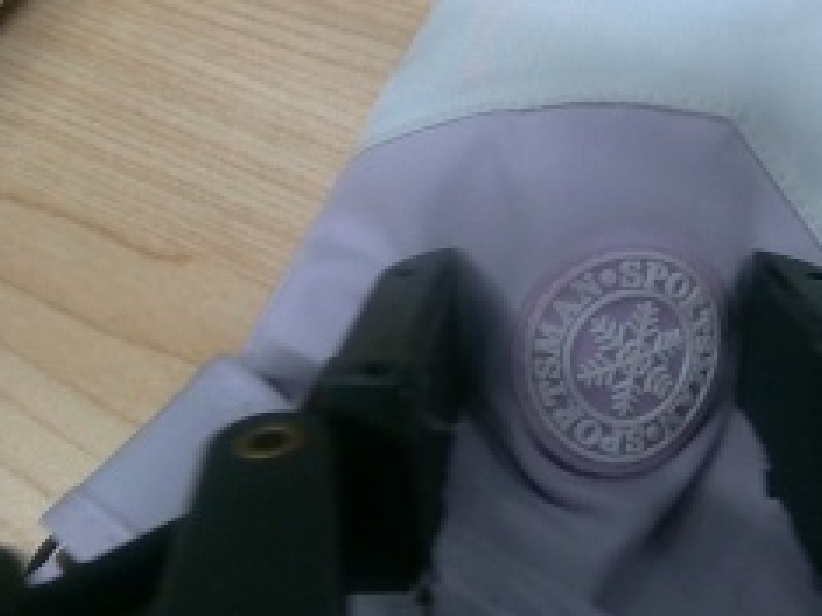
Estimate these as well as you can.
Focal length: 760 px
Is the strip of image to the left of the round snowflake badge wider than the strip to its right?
yes

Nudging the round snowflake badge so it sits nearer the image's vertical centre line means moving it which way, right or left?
left

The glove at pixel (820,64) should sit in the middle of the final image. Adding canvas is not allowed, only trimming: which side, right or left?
left

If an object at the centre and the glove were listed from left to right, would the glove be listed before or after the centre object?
after

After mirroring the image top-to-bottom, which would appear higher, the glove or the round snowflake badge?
the round snowflake badge

